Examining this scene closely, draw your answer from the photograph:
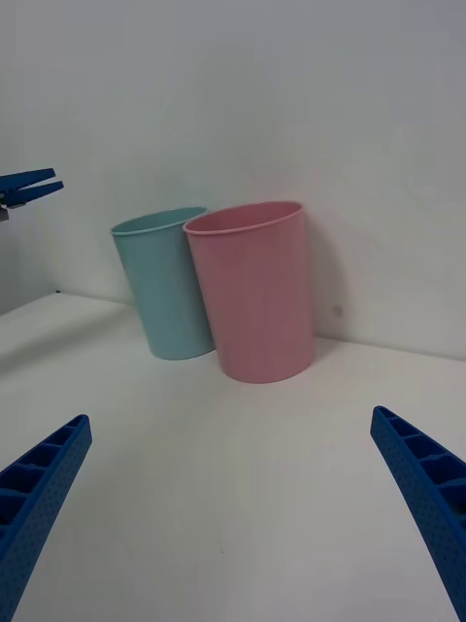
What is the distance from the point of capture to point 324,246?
56.2cm

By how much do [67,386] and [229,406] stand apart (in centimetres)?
29.1

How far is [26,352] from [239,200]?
530 millimetres

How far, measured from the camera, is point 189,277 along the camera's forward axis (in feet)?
1.92

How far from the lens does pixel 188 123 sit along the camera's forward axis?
60.5cm

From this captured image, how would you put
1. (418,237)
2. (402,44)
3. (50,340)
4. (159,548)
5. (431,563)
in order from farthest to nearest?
(50,340) > (418,237) > (402,44) > (159,548) > (431,563)

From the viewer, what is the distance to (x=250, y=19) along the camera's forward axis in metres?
0.48

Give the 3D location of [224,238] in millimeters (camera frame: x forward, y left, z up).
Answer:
(448, 5, 88)

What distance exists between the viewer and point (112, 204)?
806mm

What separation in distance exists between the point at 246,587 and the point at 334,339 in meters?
0.40

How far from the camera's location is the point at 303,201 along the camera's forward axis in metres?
0.55

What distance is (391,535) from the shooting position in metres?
0.31

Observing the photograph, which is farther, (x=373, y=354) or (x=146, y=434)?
(x=373, y=354)

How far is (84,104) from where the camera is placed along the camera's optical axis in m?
0.73

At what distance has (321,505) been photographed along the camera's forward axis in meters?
0.35

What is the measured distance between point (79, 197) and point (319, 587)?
2.803 feet

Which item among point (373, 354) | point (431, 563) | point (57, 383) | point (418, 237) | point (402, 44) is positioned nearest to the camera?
point (431, 563)

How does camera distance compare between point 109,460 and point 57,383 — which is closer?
point 109,460

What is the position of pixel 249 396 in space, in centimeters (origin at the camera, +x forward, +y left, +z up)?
(52.2, -2.9, -11.2)

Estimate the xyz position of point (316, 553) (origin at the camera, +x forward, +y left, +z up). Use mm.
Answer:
(311, -72, -197)

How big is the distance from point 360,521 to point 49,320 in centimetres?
83.4

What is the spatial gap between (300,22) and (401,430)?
0.50 metres

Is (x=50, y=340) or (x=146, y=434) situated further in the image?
(x=50, y=340)
